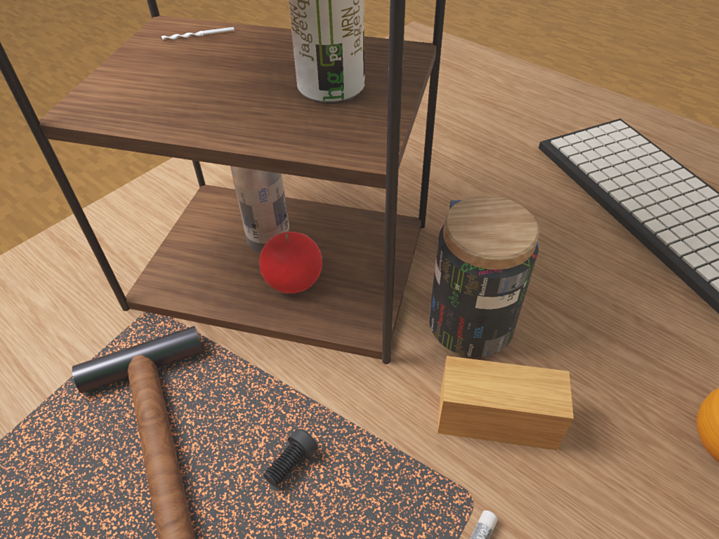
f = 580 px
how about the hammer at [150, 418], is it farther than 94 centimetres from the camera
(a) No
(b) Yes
a
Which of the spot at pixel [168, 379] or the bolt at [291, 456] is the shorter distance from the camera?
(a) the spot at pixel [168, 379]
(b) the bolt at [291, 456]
b
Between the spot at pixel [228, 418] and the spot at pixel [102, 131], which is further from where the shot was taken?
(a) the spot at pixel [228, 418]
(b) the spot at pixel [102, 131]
a
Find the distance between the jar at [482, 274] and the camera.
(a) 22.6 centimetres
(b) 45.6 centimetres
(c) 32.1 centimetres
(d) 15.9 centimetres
b
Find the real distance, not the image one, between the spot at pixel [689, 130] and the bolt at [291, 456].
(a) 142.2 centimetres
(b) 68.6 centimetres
b
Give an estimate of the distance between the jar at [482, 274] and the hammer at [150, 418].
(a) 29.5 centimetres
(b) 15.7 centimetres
a
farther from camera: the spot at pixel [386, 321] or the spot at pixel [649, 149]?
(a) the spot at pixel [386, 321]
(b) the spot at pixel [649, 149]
b
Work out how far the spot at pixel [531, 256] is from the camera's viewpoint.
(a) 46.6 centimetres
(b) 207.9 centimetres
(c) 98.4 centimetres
a
